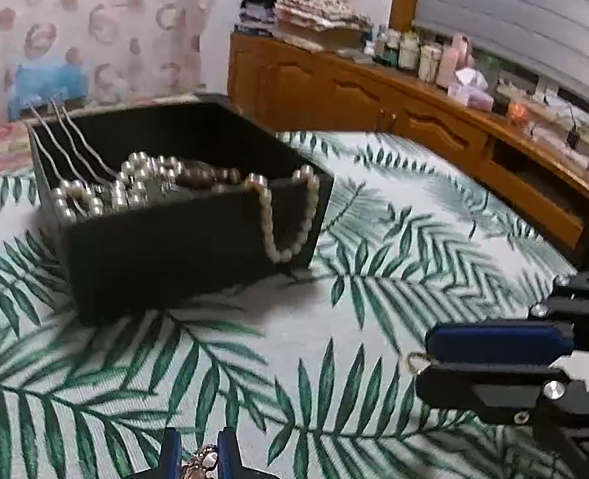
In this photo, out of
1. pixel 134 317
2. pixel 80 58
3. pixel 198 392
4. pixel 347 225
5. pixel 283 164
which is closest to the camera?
pixel 198 392

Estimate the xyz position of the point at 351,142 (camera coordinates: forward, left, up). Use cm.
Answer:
(42.7, -6.2, 10.3)

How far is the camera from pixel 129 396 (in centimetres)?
14.0

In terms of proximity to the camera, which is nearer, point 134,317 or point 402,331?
point 134,317

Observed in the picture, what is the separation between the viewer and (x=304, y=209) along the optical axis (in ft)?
0.632

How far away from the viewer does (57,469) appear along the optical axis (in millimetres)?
107

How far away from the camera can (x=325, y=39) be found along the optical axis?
1.661m

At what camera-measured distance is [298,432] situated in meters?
0.145

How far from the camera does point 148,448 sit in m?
0.125

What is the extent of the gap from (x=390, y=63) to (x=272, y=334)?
5.974 feet

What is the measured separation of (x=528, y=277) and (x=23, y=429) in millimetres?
345

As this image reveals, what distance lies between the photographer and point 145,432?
0.424 feet

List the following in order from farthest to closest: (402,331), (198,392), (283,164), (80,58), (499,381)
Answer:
(80,58)
(283,164)
(402,331)
(198,392)
(499,381)

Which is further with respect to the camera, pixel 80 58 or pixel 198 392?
pixel 80 58

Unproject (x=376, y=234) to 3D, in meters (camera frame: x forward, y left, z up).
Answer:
(0.279, -0.056, 0.005)

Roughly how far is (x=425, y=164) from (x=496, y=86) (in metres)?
1.365

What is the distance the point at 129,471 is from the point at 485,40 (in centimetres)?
193.9

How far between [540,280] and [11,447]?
14.44 inches

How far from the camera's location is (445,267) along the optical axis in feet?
0.887

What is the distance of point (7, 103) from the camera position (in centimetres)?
156.8

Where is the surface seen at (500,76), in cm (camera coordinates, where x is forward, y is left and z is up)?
(147.2, -87.4, 71.0)

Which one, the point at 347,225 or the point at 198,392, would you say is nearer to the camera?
the point at 198,392

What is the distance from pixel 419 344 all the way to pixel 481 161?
3.888 ft
